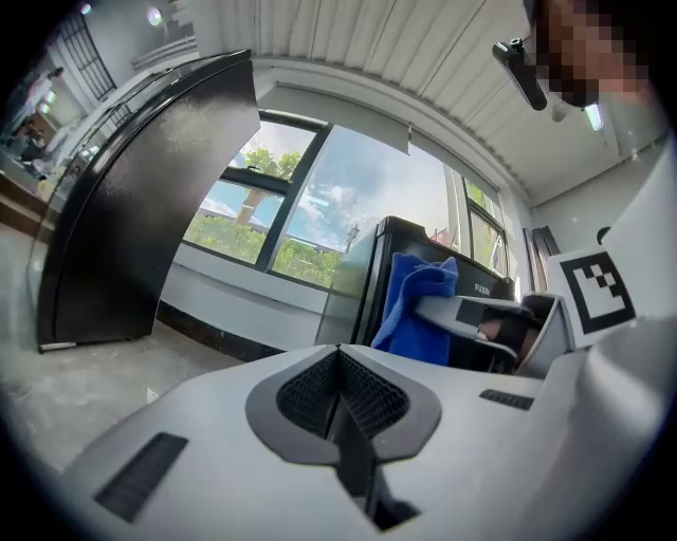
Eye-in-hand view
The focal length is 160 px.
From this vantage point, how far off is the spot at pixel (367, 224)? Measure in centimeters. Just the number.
119.6
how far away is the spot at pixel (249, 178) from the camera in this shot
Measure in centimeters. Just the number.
103.9
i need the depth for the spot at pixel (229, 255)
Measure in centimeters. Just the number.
93.4
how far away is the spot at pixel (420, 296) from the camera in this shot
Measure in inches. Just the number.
5.8
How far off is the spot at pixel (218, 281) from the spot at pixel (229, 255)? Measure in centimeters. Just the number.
39.8
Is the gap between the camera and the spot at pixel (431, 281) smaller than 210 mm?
Yes
